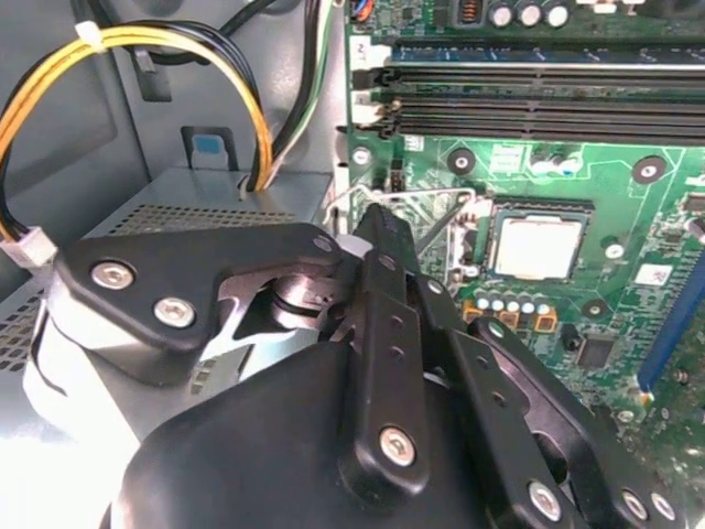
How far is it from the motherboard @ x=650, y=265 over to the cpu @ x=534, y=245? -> 2.2 inches.
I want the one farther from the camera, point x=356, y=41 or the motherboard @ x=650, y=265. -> The motherboard @ x=650, y=265.
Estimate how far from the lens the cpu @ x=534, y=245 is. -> 7.8 inches.
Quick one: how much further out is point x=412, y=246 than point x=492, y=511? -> 3.2 inches.
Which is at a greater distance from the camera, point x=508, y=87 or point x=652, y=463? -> Point x=652, y=463.
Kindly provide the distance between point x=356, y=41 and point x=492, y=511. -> 6.3 inches.
